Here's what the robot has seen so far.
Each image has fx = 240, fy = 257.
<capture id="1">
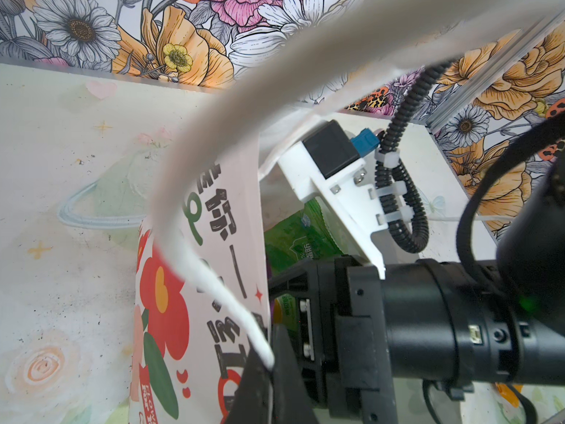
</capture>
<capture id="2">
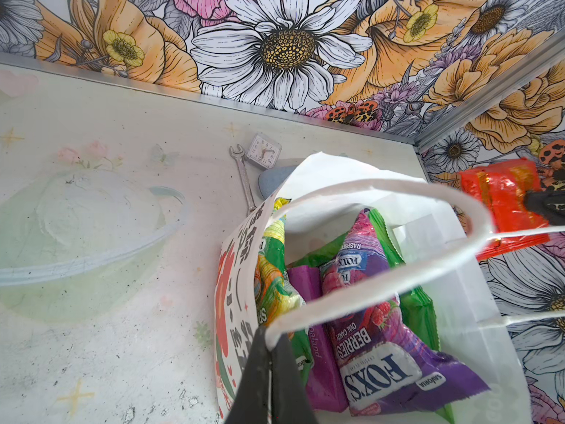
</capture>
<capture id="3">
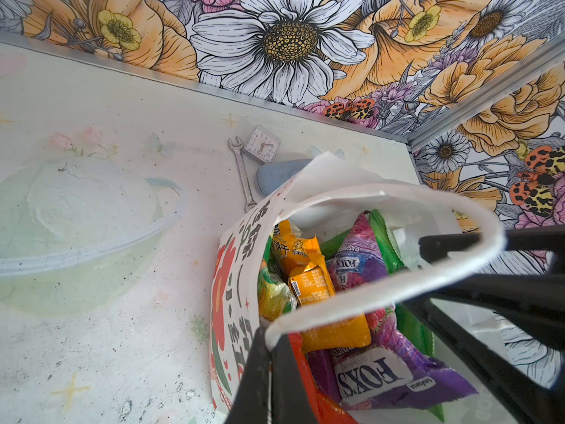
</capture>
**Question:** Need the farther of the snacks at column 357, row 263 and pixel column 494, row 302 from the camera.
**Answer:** The snacks at column 357, row 263.

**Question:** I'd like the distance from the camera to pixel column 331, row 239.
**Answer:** About 286 millimetres.

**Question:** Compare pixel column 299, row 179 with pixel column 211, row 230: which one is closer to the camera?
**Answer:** Pixel column 299, row 179.

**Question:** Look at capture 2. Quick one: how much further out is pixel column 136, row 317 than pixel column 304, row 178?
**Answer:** About 115 millimetres.

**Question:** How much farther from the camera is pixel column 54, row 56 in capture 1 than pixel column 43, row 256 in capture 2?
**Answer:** 160 millimetres.

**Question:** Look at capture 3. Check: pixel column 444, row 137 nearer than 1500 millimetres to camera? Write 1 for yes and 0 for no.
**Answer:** 1

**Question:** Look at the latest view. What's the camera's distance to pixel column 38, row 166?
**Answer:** About 301 millimetres.

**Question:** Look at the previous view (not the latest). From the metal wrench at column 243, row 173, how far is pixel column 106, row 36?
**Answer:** About 302 millimetres.

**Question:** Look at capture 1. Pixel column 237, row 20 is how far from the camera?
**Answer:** About 472 millimetres.

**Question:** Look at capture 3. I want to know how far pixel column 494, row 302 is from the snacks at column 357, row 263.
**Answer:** About 127 millimetres.

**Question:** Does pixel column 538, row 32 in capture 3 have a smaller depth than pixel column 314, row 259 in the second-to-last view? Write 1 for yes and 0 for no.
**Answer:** 0

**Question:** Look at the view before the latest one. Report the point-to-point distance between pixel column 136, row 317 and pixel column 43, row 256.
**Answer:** About 132 millimetres.

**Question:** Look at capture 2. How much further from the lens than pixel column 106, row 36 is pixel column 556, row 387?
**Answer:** About 205 millimetres.

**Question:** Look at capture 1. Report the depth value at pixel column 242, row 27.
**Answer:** About 485 millimetres.

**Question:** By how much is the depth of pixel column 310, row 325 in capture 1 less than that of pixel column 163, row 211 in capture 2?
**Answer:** 239 millimetres.

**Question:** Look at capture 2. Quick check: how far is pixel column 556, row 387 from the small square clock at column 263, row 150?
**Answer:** About 799 millimetres.

